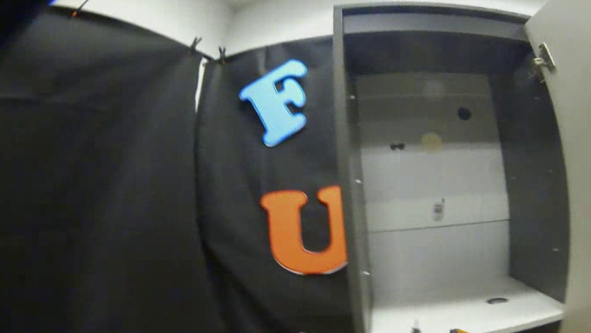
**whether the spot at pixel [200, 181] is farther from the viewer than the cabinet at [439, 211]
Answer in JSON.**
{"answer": true}

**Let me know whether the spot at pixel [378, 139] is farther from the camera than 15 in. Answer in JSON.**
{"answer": true}

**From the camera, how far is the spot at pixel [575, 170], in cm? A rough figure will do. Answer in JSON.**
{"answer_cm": 24}

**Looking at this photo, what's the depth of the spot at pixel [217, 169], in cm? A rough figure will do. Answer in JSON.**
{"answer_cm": 93}

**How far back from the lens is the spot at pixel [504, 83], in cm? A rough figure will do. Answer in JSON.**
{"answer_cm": 47}

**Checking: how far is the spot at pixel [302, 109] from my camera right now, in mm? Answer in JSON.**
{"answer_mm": 906}

